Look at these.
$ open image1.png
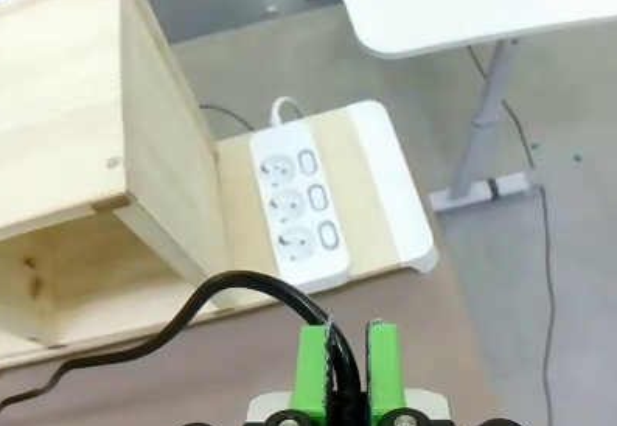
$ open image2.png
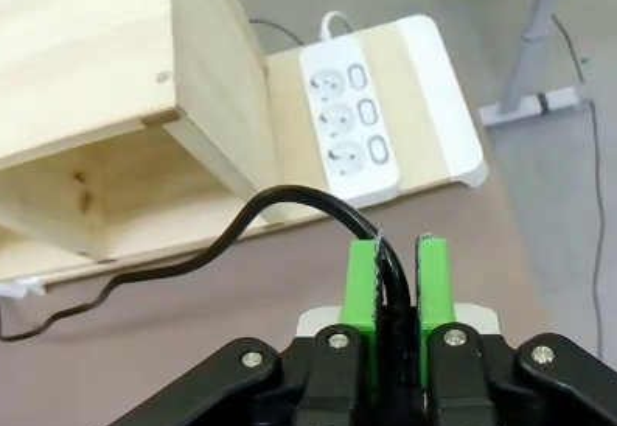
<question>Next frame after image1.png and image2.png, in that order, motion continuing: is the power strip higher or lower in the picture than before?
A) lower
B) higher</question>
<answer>B</answer>
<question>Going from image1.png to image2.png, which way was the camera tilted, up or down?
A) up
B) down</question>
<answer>B</answer>
